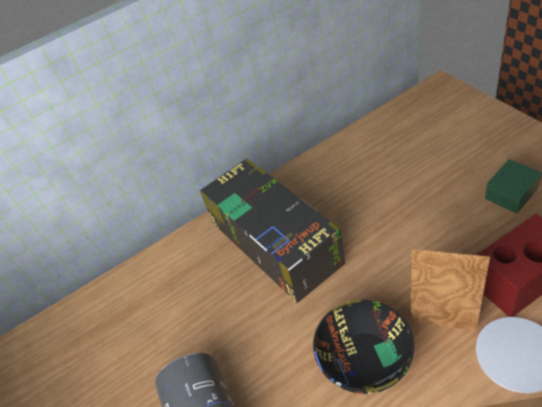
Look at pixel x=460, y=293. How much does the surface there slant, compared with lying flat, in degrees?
about 90 degrees
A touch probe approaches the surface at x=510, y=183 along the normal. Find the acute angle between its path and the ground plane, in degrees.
about 90 degrees
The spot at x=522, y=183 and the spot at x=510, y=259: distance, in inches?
about 5.4 inches
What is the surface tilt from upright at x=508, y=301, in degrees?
about 0 degrees
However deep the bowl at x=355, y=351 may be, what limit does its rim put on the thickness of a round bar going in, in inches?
about 4.2 inches
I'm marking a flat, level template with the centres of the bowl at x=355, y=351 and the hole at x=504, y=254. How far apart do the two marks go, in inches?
about 7.6 inches
